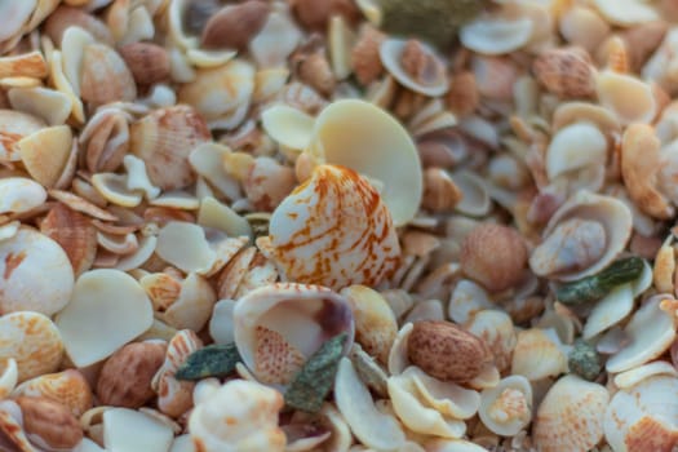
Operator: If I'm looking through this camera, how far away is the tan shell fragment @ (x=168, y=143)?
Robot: around 18.3 centimeters
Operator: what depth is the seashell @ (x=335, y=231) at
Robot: around 17.4 centimeters
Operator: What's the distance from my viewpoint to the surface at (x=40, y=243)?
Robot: around 17.1 centimeters
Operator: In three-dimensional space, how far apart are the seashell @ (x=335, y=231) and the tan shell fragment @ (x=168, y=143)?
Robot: around 2.7 centimeters
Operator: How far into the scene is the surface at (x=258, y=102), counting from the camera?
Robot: around 19.5 centimeters
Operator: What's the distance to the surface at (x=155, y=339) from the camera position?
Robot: around 17.2 centimeters
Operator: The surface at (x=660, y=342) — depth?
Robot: around 17.1 centimeters
